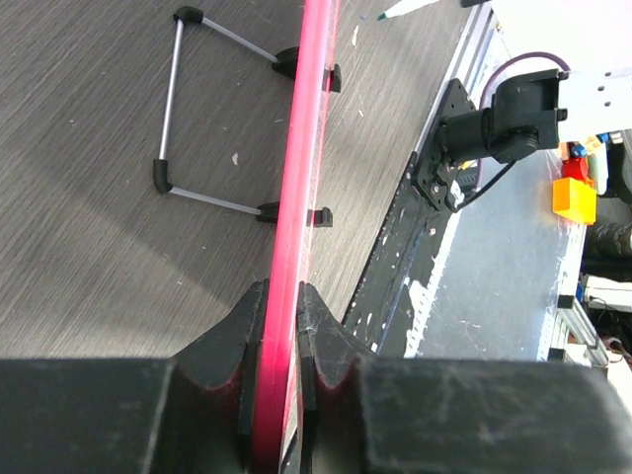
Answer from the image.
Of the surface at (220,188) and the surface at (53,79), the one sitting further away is the surface at (220,188).
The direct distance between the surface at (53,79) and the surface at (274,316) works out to 27.6 cm.
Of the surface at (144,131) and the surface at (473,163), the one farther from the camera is the surface at (473,163).
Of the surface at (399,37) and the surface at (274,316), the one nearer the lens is the surface at (274,316).
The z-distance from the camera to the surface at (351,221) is 46.5 cm.
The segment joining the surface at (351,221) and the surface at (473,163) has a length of 28.3 cm.
